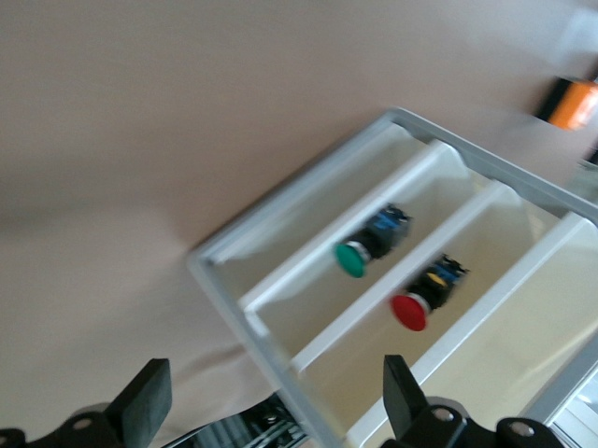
Relative to where the jaws point in the wrist view, the green-capped button at (349, 259) is 1.8 centimetres up.
Counting only the direction the gripper points, the green-capped button at (349, 259) is ahead of the jaw tips by 17.8 centimetres.
Compared with the fingertips, the green-capped button at (349, 259) sits off to the side by 5.5 centimetres right.
